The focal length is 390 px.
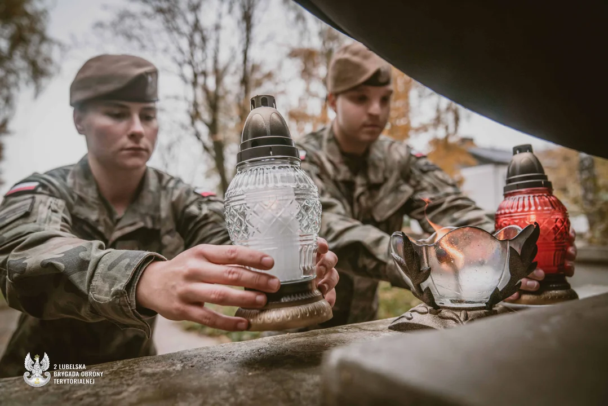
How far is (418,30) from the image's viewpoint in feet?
2.64

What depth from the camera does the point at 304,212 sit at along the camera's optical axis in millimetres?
909

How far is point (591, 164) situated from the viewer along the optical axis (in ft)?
18.7

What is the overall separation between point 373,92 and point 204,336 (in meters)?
3.71

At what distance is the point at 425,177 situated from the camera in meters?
2.34

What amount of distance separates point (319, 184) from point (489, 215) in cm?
86

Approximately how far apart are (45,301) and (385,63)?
190 centimetres

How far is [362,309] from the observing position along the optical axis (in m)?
2.34

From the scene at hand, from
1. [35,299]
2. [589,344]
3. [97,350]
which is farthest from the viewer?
[97,350]

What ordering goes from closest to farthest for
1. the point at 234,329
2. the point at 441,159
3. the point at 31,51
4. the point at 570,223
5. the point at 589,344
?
1. the point at 589,344
2. the point at 234,329
3. the point at 570,223
4. the point at 441,159
5. the point at 31,51

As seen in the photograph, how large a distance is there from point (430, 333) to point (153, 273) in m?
0.59

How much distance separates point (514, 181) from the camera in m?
1.28

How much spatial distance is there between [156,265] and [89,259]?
24 cm

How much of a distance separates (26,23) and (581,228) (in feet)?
30.5

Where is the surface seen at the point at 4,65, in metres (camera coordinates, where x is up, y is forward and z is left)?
(1.78, 5.08, 3.88)

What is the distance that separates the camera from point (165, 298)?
795 millimetres

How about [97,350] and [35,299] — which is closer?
[35,299]

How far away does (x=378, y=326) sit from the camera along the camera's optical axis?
1.21 m

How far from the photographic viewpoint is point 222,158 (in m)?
4.99

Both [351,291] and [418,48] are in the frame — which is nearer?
[418,48]

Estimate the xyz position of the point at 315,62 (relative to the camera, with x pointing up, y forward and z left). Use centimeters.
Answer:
(180, 505, -15)

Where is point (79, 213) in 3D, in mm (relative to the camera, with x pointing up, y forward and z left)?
(-44, 1562, 892)
